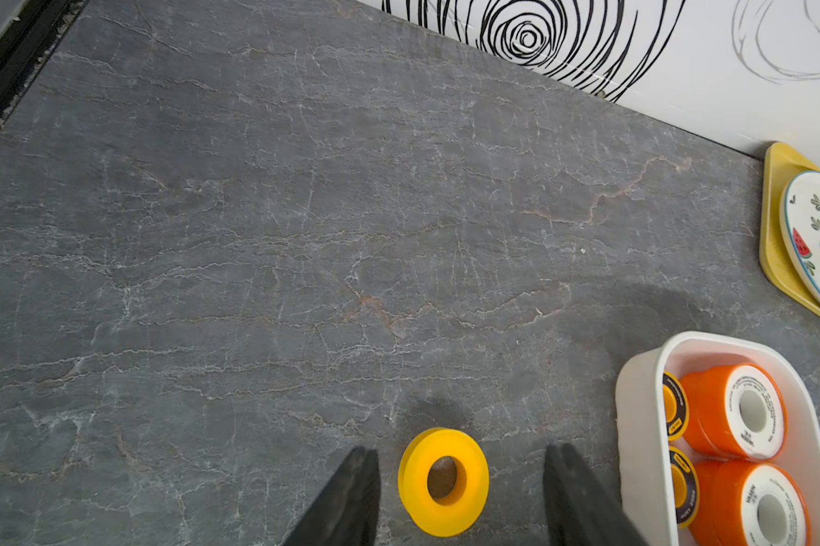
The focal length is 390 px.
**Question:** If someone viewed this photo upside down, would the yellow spool near (447, 516) look higher than the orange spool near (738, 424) to them?
A) no
B) yes
**Answer:** B)

**Question:** Viewed from the camera, which direction does the orange spool near (738, 424) move if it trades places with the yellow spool near (447, 516): left or right?
A) right
B) left
**Answer:** B)

**Question:** If the yellow spool near (447, 516) is going to bump into the orange spool near (738, 424) by moving sideways, it has to move which way in the picture, right or left?
A) right
B) left
**Answer:** A)

**Question:** In pixel coordinates with the origin at the top-left and y increasing downward, which has the larger y value: the orange spool near (738, 424) or the yellow spool near (447, 516)?
A) the orange spool
B) the yellow spool
**Answer:** B)

